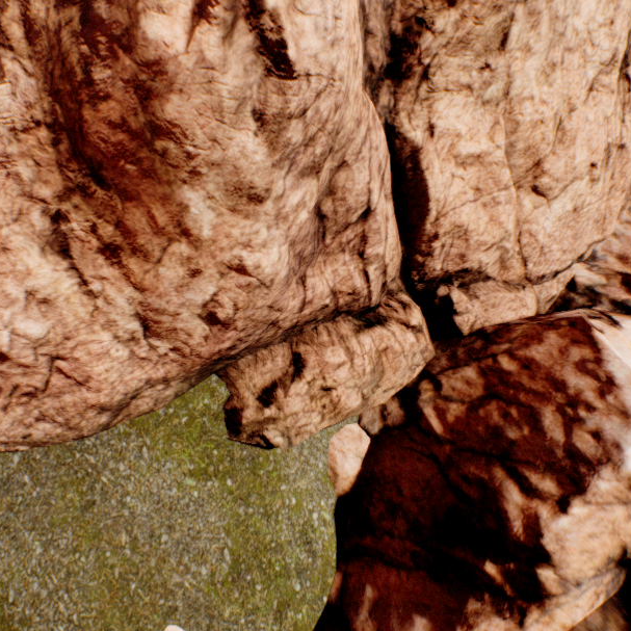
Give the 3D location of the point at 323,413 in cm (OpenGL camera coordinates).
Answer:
(11, -130, -443)

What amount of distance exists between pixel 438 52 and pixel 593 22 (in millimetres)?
2396

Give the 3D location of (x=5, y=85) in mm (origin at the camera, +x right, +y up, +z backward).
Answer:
(-2435, 1805, -2573)

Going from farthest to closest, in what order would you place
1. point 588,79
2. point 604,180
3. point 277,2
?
1. point 604,180
2. point 588,79
3. point 277,2

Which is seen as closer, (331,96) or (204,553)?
(331,96)

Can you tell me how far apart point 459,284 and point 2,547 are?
705 cm

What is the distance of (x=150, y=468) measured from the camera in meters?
4.13

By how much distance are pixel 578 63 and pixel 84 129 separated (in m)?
5.75

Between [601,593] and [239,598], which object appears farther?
[239,598]

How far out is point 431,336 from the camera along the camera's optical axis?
559 centimetres

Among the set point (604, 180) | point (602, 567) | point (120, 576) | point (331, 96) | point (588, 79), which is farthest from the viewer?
point (604, 180)

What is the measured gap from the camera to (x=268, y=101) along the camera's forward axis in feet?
7.72

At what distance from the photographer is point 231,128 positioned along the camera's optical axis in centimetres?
237

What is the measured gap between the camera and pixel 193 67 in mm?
2112

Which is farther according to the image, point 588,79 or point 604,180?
point 604,180

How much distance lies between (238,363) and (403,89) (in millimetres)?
3786

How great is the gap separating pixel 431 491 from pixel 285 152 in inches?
163

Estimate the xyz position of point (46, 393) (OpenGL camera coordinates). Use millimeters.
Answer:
(-3126, -904, -3803)

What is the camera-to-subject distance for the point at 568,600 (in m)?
3.37

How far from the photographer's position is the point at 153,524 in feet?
13.2

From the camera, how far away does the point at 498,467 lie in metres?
3.76

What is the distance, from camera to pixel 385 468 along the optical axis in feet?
15.0

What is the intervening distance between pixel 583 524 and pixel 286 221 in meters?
4.13
